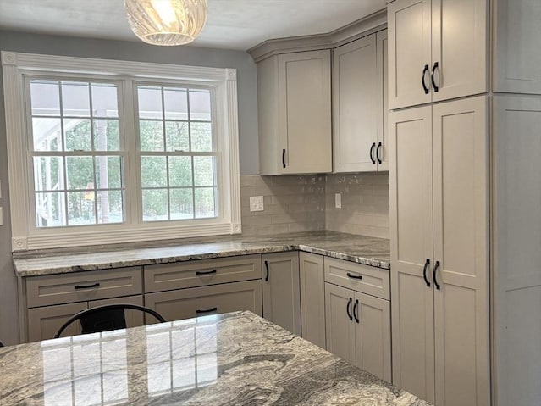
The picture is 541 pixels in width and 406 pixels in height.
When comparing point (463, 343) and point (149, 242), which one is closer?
point (463, 343)

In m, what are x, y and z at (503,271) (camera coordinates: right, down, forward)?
(1.03, 0.30, 2.24)

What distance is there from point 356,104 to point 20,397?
9.31 ft

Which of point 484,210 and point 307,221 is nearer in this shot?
point 484,210

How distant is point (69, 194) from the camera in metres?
3.59

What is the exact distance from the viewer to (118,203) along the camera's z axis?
3.74 meters

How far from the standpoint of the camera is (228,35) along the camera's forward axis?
356 centimetres

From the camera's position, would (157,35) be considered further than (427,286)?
No

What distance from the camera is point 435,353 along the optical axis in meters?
2.54

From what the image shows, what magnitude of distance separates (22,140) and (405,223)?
2.52 metres

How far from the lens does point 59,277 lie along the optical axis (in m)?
2.93

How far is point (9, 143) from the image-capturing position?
3.33 m

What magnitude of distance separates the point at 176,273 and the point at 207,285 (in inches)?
8.7

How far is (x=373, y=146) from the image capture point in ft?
11.0

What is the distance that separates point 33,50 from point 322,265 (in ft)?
7.88

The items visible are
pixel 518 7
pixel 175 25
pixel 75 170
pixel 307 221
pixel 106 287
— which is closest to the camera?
pixel 175 25

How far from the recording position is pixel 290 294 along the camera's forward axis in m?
3.60

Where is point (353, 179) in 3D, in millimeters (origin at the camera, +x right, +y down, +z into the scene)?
(659, -188, 4028)

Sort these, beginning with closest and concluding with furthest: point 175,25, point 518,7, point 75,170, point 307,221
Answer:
point 175,25 → point 518,7 → point 75,170 → point 307,221

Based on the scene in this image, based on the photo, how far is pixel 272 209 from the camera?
4199 millimetres

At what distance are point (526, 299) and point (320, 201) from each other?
2.23 metres

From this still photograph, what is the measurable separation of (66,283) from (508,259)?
92.8 inches

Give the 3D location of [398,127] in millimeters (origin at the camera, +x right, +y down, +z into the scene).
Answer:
(682, -402, 2706)
